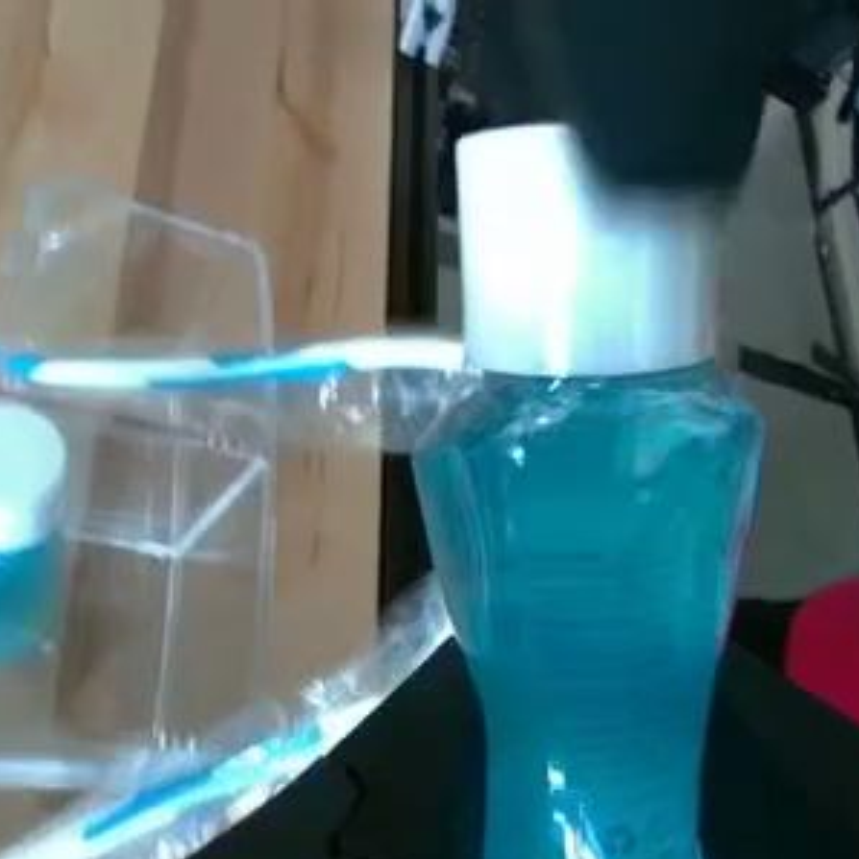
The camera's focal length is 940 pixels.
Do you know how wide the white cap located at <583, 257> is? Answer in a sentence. In reality, the white cap located at <583, 257> is 22 millimeters wide.
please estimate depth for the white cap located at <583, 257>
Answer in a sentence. The depth of the white cap located at <583, 257> is 76 millimeters.
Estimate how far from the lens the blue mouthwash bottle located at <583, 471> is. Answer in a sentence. Seen from the camera, the blue mouthwash bottle located at <583, 471> lies at a depth of 79 millimeters.
